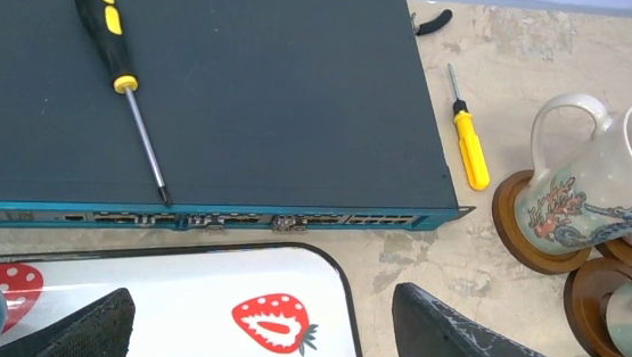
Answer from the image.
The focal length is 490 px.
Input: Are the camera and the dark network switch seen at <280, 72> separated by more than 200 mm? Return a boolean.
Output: True
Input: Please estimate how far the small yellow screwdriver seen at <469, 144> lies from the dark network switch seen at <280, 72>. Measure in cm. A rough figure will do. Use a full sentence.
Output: The vector from the small yellow screwdriver seen at <469, 144> to the dark network switch seen at <280, 72> has a length of 21 cm.
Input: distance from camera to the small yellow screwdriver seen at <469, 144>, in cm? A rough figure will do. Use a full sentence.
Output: The small yellow screwdriver seen at <469, 144> is at a depth of 50 cm.
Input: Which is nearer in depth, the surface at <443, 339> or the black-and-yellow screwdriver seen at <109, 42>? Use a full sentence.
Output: In the depth comparison of the surface at <443, 339> and the black-and-yellow screwdriver seen at <109, 42>, the closer one is the surface at <443, 339>.
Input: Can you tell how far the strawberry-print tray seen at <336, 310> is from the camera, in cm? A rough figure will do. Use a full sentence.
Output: From the lens, the strawberry-print tray seen at <336, 310> is about 38 cm away.
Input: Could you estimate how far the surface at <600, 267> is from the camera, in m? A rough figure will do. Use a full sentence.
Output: The surface at <600, 267> is at a depth of 0.49 m.
